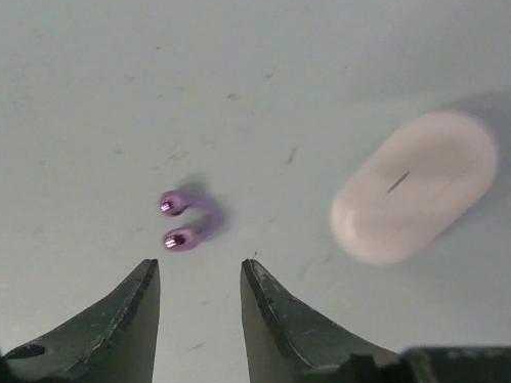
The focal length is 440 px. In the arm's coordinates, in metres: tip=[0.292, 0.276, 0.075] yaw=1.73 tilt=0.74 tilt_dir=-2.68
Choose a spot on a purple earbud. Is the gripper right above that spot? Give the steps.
Purple earbud: pixel (183, 237)
Spot straight below the gripper: (235, 229)
Gap right in the image ≈ -0.026 m
Gap up in the image ≈ -0.005 m
Image right, in the arm's axes = (cos(yaw), sin(yaw)) = (cos(1.73), sin(1.73)) = (-0.159, 0.987)
Image up, in the arm's axes = (-sin(yaw), cos(yaw)) = (-0.987, -0.159)
Move = gap right × image right + gap up × image up = -0.026 × (-0.159, 0.987) + (-0.005) × (-0.987, -0.159) = (0.009, -0.025) m
New position = tip + move = (0.292, 0.276) + (0.009, -0.025) = (0.301, 0.251) m
Length of the move = √(0.009² + (-0.025)²) = 0.027 m
Lined up (within 0.02 m)? 0.027 ≥ 0.02, so no
